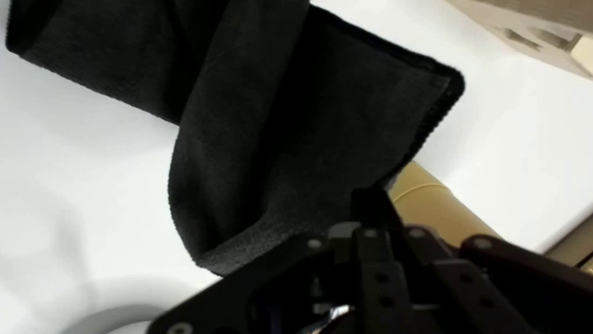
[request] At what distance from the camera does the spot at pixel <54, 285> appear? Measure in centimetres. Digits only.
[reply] 32.7
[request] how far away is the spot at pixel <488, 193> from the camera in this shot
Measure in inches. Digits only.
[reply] 19.8
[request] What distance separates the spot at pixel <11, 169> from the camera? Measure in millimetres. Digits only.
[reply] 268
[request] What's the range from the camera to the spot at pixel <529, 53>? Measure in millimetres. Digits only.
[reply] 351
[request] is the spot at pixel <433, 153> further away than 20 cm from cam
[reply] yes
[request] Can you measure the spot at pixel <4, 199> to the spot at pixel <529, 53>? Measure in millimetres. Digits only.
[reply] 429
